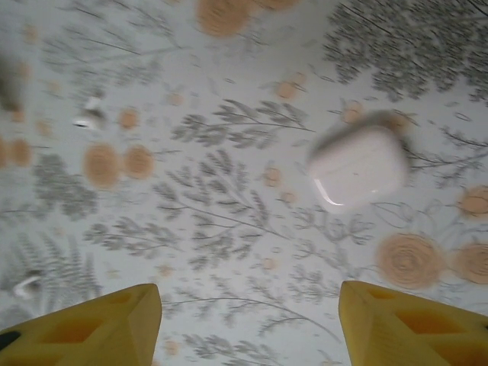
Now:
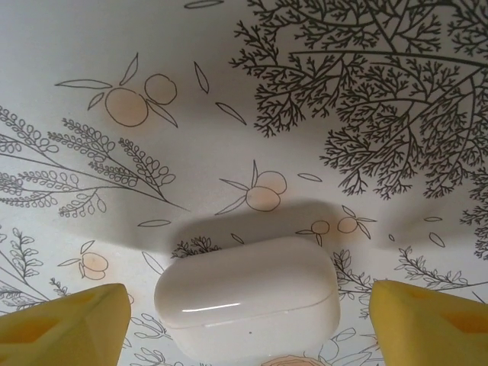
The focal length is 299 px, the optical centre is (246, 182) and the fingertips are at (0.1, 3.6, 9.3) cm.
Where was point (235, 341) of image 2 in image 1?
[348, 183]
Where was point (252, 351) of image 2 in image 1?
[362, 192]
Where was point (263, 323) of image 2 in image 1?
[360, 165]
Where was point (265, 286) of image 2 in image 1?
[356, 142]
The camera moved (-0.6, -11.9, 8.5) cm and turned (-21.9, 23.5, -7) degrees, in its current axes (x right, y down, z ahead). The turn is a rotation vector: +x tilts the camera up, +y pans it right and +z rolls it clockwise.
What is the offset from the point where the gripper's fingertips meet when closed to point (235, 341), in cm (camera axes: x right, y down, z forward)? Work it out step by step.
In image 1: (348, 183)
Lens distortion: small
Corrected for the turn = (348, 183) rotated by (21.9, -23.5, 7) degrees = (229, 70)
Parallax in y = 70 - 341 = -271 px
Pixels from centre = 70 - 182 = -112 px
Depth = (focal length * move down - pixels from centre * move ahead) / parallax = (299 * (-11.9) - (-112) * 8.5) / (-271) = (-3558.1 - (-952)) / (-271) = -2606.1 / (-271) = 9.6 cm
Right of the camera = (x - centre x) * depth / focal length = (235 - 246) * 9.6 / 299 = -0.4 cm
Down from the camera = (y - centre y) * depth / focal length = (341 - 182) * 9.6 / 299 = 5.1 cm
Offset = (right, down, depth) - fingertips = (-0.4, 5.1, 9.6) - (0.1, 3.6, 9.3) = (-0.5, 1.5, 0.3) cm
Would closing now pinch that exact spot? maybe
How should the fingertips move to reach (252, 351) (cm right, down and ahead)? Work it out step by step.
In image 1: (362, 192)
Lens distortion: small
Corrected for the turn = (362, 192) rotated by (21.9, -23.5, 7) degrees = (241, 82)
Parallax in y = 82 - 351 = -269 px
Pixels from centre = 82 - 182 = -100 px
Depth = (focal length * move down - pixels from centre * move ahead) / parallax = (299 * (-11.9) - (-100) * 8.5) / (-269) = (-3558.1 - (-850)) / (-269) = -2708.1 / (-269) = 10.1 cm
Right of the camera = (x - centre x) * depth / focal length = (252 - 246) * 10.1 / 299 = 0.2 cm
Down from the camera = (y - centre y) * depth / focal length = (351 - 182) * 10.1 / 299 = 5.7 cm
Offset = (right, down, depth) - fingertips = (0.2, 5.7, 10.1) - (0.1, 3.6, 9.3) = (0.1, 2.1, 0.8) cm
Would closing now pinch that exact spot? no
